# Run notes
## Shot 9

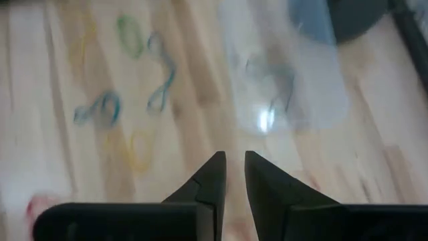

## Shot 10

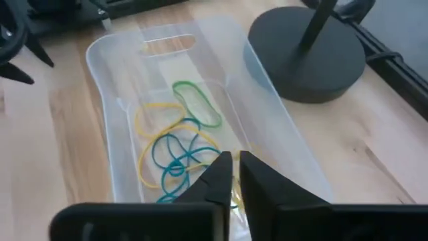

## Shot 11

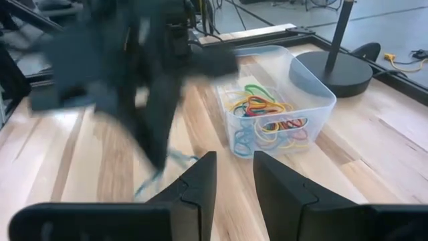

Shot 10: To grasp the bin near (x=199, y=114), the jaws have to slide left.
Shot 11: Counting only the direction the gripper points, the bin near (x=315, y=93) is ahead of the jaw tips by twenty-five centimetres.
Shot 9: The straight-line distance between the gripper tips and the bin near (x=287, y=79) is twenty-eight centimetres.
